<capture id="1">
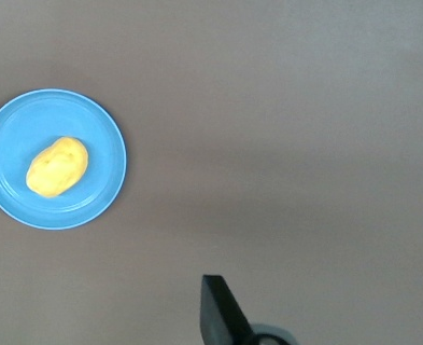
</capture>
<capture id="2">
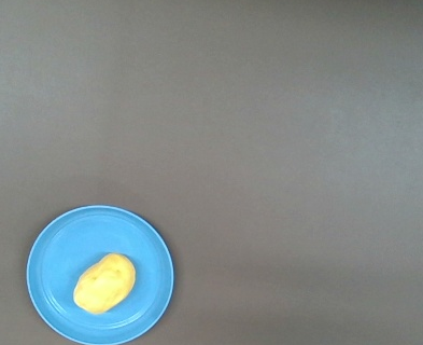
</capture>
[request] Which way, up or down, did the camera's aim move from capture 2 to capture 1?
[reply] down
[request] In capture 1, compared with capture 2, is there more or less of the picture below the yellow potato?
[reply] more
